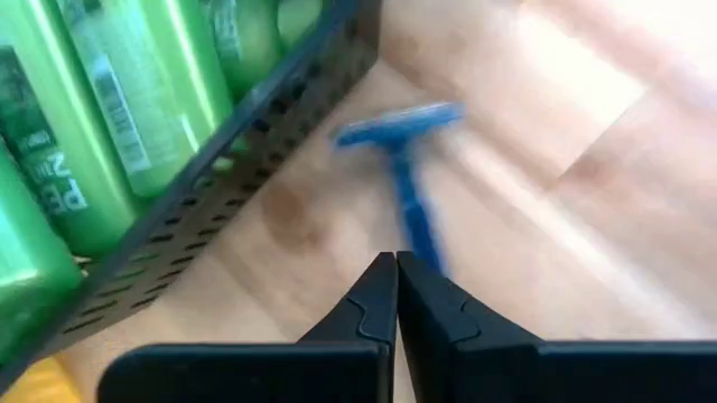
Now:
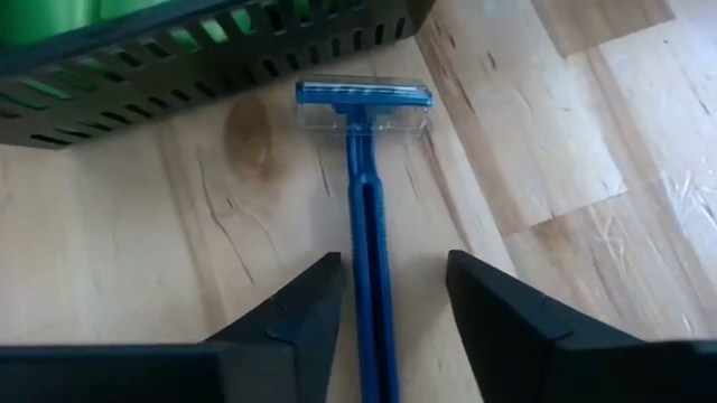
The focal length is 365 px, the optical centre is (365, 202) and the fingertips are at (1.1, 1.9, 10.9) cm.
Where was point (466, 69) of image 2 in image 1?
[439, 60]
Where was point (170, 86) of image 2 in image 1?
[209, 217]
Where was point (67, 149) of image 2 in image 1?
[155, 300]
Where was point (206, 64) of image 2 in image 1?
[230, 185]
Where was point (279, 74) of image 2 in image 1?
[286, 155]
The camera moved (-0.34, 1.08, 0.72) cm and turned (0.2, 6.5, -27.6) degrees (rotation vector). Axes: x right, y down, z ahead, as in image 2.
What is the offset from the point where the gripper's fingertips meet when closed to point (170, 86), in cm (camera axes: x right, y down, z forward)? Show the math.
In image 1: (209, 217)
Lens distortion: small
With the camera's turn undone = (209, 217) rotated by (-0.2, -6.5, 27.6) degrees = (170, 131)
Parallax in y = 131 - 86 = 45 px
Pixels from centre = 131 - 202 = -71 px
Depth = (focal length · move down - pixels from centre · move ahead) / parallax = (365 · 1.08 - (-71) · 0.72) / 45 = (394.2 - (-51.12)) / 45 = 445.32 / 45 = 9.9 cm
Right of the camera = (x - centre x) · depth / focal length = (170 - 365) · 9.9 / 365 = -5.3 cm
Down from the camera = (y - centre y) · depth / focal length = (86 - 202) · 9.9 / 365 = -3.1 cm
Offset = (right, down, depth) - fingertips = (-5.3, -3.1, 9.9) - (1.1, 1.9, 10.9) = (-6.4, -5.0, -1.0) cm
Would closing now pinch that exact spot? no
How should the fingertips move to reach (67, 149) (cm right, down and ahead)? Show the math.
In image 1: (155, 300)
Lens distortion: small
With the camera's turn undone = (155, 300) rotated by (-0.2, -6.5, 27.6) degrees = (72, 182)
Parallax in y = 182 - 149 = 33 px
Pixels from centre = 182 - 202 = -20 px
Depth = (focal length · move down - pixels from centre · move ahead) / parallax = (365 · 1.08 - (-20) · 0.72) / 33 = (394.2 - (-14.4)) / 33 = 408.6 / 33 = 12.4 cm
Right of the camera ≈ -10.3 cm
Down from the camera ≈ -1.8 cm
Offset = (right, down, depth) - fingertips = (-10.3, -1.8, 12.4) - (1.1, 1.9, 10.9) = (-11.4, -3.7, 1.5) cm
Would closing now pinch that exact spot? no
